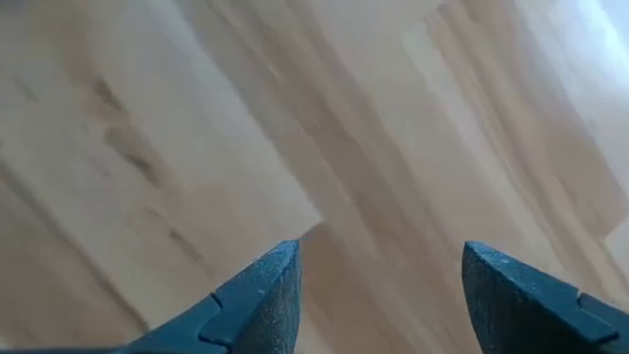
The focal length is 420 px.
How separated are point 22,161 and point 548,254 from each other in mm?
260

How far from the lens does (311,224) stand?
7.98 inches

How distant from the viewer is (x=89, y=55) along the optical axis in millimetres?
188

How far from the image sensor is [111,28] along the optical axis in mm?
190

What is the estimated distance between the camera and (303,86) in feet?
0.68

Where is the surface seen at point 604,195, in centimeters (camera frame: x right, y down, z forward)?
(17.6, 1.1, 24.2)

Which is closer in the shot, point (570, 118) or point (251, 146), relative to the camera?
point (251, 146)

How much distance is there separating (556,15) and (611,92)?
2.34 inches

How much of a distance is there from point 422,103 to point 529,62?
7.5 centimetres

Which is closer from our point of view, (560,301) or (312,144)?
(560,301)

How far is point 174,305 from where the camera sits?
0.613 ft

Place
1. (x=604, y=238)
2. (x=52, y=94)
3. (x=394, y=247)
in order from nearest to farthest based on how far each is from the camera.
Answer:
(x=52, y=94) < (x=394, y=247) < (x=604, y=238)

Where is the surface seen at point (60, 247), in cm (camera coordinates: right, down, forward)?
(-10.2, 2.9, 17.9)

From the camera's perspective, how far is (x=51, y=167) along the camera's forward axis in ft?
0.59

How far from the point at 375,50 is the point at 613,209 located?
17.5 centimetres

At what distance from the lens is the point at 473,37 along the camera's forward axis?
230mm

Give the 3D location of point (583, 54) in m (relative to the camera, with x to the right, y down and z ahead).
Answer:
(0.165, -0.075, 0.247)

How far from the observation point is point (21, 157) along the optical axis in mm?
179

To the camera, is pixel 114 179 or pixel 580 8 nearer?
pixel 114 179

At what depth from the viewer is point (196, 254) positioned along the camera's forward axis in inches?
7.50

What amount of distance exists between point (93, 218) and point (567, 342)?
17.8 cm

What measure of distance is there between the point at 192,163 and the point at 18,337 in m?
0.10

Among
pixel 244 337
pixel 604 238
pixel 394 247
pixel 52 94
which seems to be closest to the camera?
pixel 244 337
